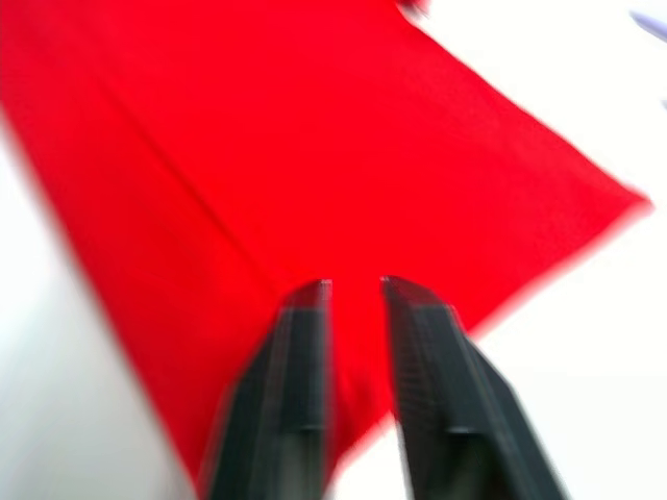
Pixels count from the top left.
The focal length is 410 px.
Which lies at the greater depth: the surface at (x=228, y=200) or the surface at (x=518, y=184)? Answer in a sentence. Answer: It would be the surface at (x=518, y=184).
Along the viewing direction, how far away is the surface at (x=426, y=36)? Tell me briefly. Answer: Estimated at 10.6 inches.
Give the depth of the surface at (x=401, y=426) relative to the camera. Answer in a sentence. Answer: That's 3.0 inches.
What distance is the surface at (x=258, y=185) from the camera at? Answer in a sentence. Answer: The camera is 6.2 inches from the surface at (x=258, y=185).
